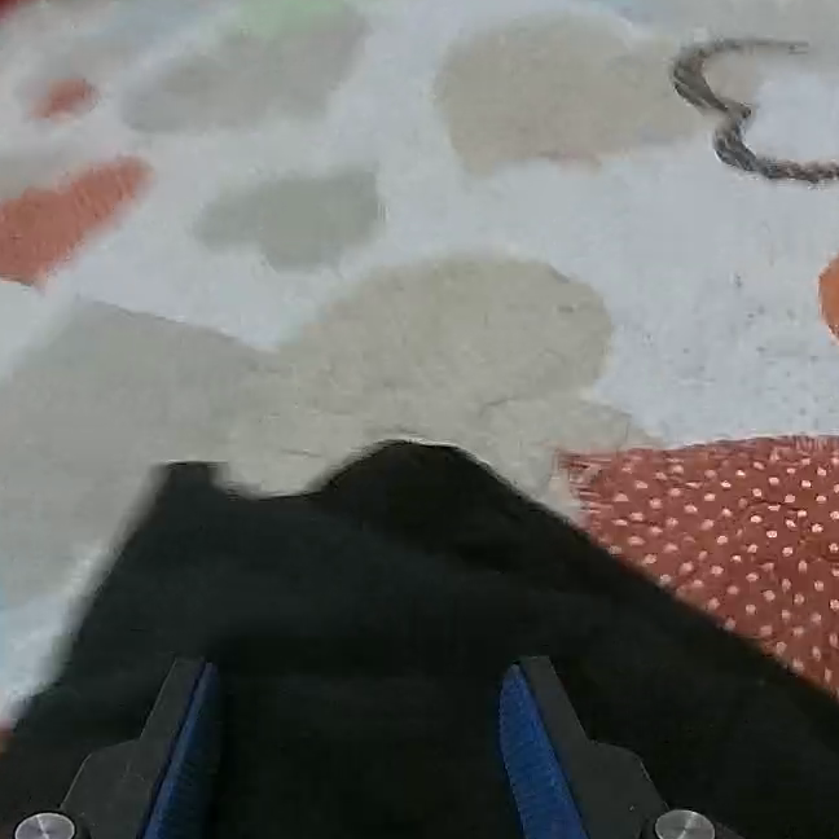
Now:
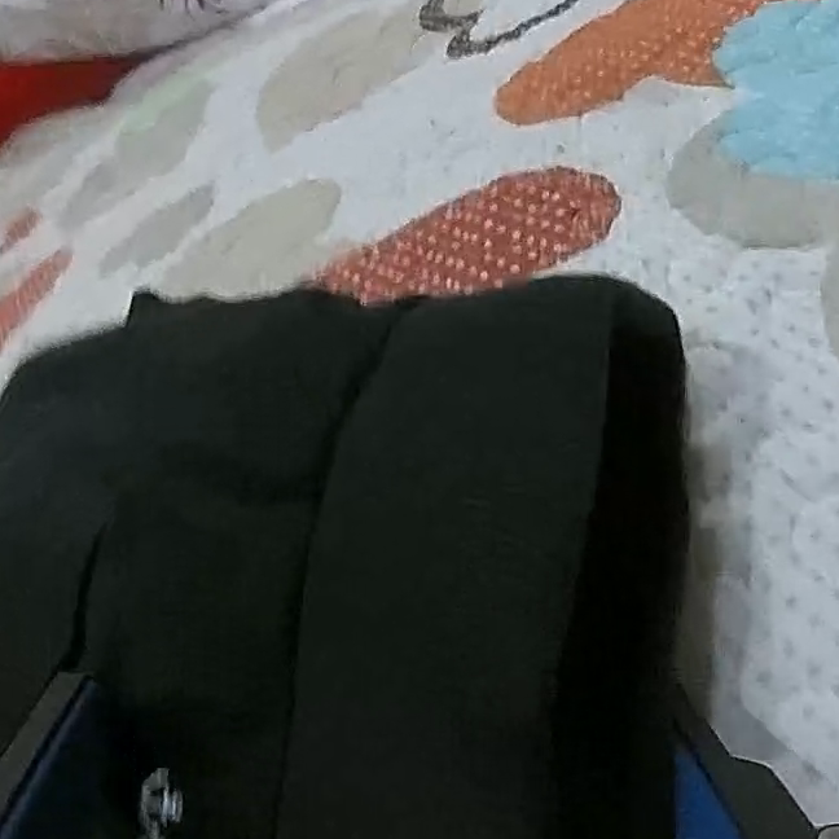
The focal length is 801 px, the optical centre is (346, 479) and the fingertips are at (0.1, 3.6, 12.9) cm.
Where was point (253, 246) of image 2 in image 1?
[475, 346]
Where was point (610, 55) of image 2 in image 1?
out of view
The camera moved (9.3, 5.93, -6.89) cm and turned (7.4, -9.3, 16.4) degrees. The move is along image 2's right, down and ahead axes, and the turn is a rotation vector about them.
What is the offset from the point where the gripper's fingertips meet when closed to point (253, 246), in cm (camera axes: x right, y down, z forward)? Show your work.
In image 1: (475, 346)
Lens distortion: small
Without the rotation = (475, 346) rotated by (-7.4, 9.3, -16.4) degrees = (579, 396)
Parallax in x = 579 - 253 = 326 px
Pixels from centre = 579 - 346 = 233 px
Depth = (focal length × move right - pixels from centre × move ahead) / parallax = (801 × 9.3 - 233 × (-6.89)) / 326 = (7449.3 - (-1605.37)) / 326 = 9054.67 / 326 = 27.8 cm
Right of the camera ≈ -3.4 cm
Down from the camera ≈ -8.4 cm
Offset = (right, down, depth) - fingertips = (-3.4, -8.4, 27.8) - (0.1, 3.6, 12.9) = (-3.5, -12.0, 14.9) cm
If I closed now, would that point be between the fingertips? no
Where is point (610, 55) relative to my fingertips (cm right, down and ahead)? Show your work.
In image 1: out of view, so can't triangulate
Estimated depth ≈ 22.2 cm
Right of the camera ≈ 8.5 cm
Down from the camera ≈ -13.7 cm
Offset = (right, down, depth) - fingertips = (8.5, -13.7, 22.2) - (0.1, 3.6, 12.9) = (8.4, -17.3, 9.3) cm
If I closed now, would that point be between the fingertips? no
